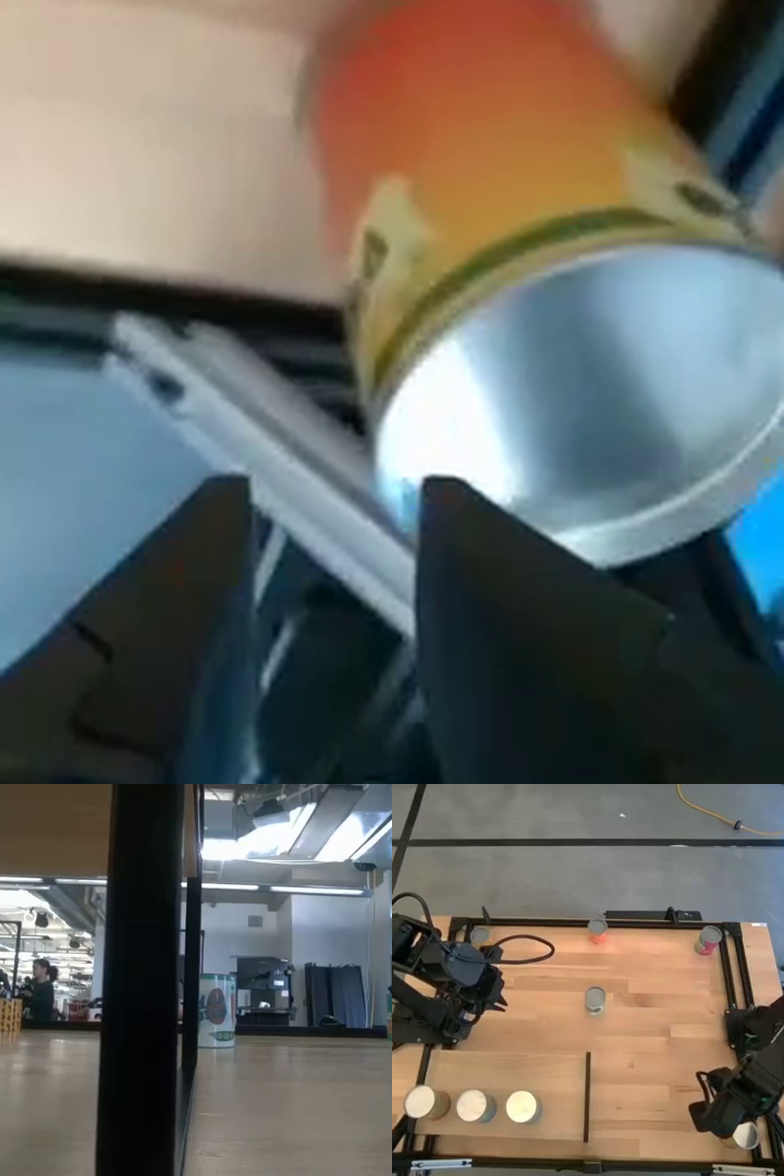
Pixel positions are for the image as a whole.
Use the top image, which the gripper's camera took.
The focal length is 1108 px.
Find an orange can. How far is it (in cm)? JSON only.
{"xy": [564, 274], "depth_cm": 15.7}
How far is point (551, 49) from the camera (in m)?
0.194
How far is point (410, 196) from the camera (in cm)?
17.8
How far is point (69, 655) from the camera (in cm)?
6.5
